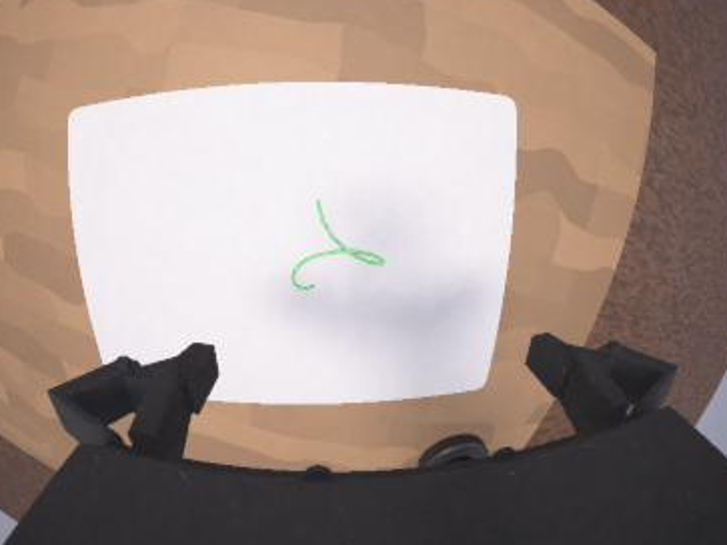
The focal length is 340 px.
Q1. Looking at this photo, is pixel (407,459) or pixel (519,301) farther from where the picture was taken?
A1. pixel (407,459)

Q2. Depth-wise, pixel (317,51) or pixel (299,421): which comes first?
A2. pixel (317,51)

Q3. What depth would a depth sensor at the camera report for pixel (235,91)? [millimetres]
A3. 232

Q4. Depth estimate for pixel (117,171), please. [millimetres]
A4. 236

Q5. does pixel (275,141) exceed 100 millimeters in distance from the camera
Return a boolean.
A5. True

